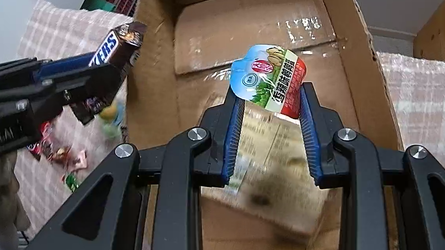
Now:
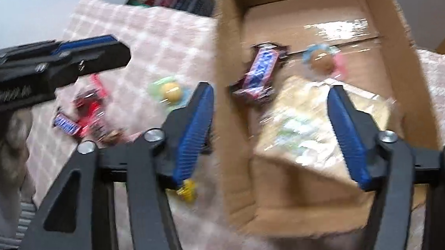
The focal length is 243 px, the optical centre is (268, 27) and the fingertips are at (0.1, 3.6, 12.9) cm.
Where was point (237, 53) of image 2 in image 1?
[168, 63]
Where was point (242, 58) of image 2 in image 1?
[174, 70]
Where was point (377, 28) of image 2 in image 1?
[334, 28]
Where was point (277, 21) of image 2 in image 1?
[216, 23]
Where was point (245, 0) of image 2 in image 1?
[175, 0]
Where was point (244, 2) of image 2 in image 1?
[174, 1]
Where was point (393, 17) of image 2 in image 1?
[352, 15]
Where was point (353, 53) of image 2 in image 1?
[305, 61]
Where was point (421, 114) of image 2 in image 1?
[383, 135]
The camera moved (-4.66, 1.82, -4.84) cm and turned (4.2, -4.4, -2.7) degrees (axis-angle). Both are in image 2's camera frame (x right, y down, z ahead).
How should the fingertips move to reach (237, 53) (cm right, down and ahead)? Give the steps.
Match in image 1: (168, 63)
Lens distortion: too large to triangulate
Depth ≈ 26.1 cm
Right of the camera = (x - centre x) * depth / focal length = (237 - 268) * 26.1 / 243 = -3.3 cm
Down from the camera = (y - centre y) * depth / focal length = (53 - 27) * 26.1 / 243 = 2.8 cm
Offset = (right, down, depth) - fingertips = (-3.3, 2.8, 26.1) - (0.1, 3.6, 12.9) = (-3.4, -0.8, 13.2) cm
Between the fingers? no
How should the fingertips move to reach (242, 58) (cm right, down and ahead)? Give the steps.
Match in image 1: (174, 70)
Lens distortion: too large to triangulate
Depth ≈ 26.7 cm
Right of the camera = (x - centre x) * depth / focal length = (242 - 268) * 26.7 / 243 = -2.9 cm
Down from the camera = (y - centre y) * depth / focal length = (58 - 27) * 26.7 / 243 = 3.4 cm
Offset = (right, down, depth) - fingertips = (-2.9, 3.4, 26.7) - (0.1, 3.6, 12.9) = (-3.0, -0.2, 13.8) cm
Between the fingers? no
